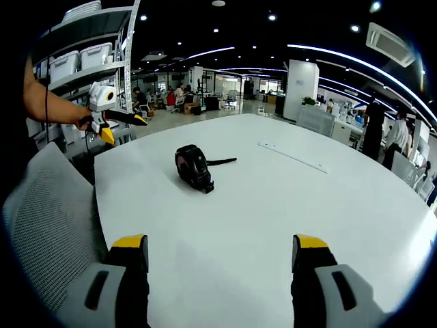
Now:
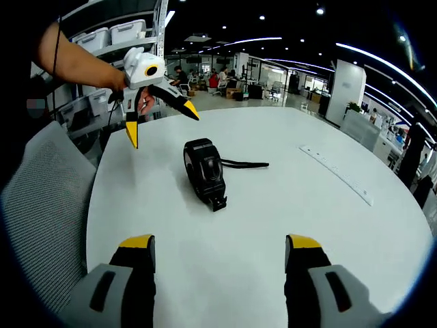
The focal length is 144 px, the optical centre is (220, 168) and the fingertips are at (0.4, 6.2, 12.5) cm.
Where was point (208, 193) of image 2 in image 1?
[200, 180]
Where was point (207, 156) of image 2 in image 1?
[196, 155]
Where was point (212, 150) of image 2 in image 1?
[198, 151]
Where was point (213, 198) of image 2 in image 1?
[204, 184]
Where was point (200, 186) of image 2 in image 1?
[193, 177]
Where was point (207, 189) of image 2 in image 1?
[200, 178]
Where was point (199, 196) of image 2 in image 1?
[193, 185]
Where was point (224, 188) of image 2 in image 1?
[209, 176]
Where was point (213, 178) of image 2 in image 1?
[202, 169]
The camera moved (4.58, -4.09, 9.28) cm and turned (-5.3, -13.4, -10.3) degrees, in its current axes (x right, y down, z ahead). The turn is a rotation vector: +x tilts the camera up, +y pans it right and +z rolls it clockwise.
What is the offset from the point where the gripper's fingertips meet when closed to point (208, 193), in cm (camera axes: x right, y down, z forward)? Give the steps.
In image 1: (200, 180)
Lens distortion: small
With the camera's turn undone = (200, 180) rotated by (5.3, 13.4, 10.3) degrees = (233, 166)
Shift in y = 166 - 193 = -27 px
Pixels from centre = 166 - 168 = -2 px
Depth = (focal length * move down - pixels from centre * move ahead) / shift = (144 * (-4.09) - (-2) * 9.28) / (-27) = (-588.96 - (-18.56)) / (-27) = -570.4 / (-27) = 21.1 cm
Right of the camera = (x - centre x) * depth / focal length = (208 - 220) * 21.1 / 144 = -1.8 cm
Down from the camera = (y - centre y) * depth / focal length = (193 - 168) * 21.1 / 144 = 3.7 cm
Offset = (right, down, depth) - fingertips = (-1.8, 3.7, 21.1) - (0.4, 6.2, 12.5) = (-2.2, -2.5, 8.6) cm
Between the fingers? no
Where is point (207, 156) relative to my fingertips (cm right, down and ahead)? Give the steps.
In image 1: (196, 155)
Lens distortion: small
With the camera's turn undone = (196, 155) rotated by (5.3, 13.4, 10.3) degrees = (234, 141)
Shift in x = 234 - 207 = 27 px
Pixels from centre = 234 - 220 = 14 px
Depth = (focal length * move right - pixels from centre * move ahead) / shift = (144 * 4.58 - 14 * 9.28) / 27 = (659.52 - 129.92) / 27 = 529.6 / 27 = 19.6 cm
Right of the camera = (x - centre x) * depth / focal length = (207 - 220) * 19.6 / 144 = -1.8 cm
Down from the camera = (y - centre y) * depth / focal length = (156 - 168) * 19.6 / 144 = -1.6 cm
Offset = (right, down, depth) - fingertips = (-1.8, -1.6, 19.6) - (0.4, 6.2, 12.5) = (-2.2, -7.8, 7.1) cm
Between the fingers? no
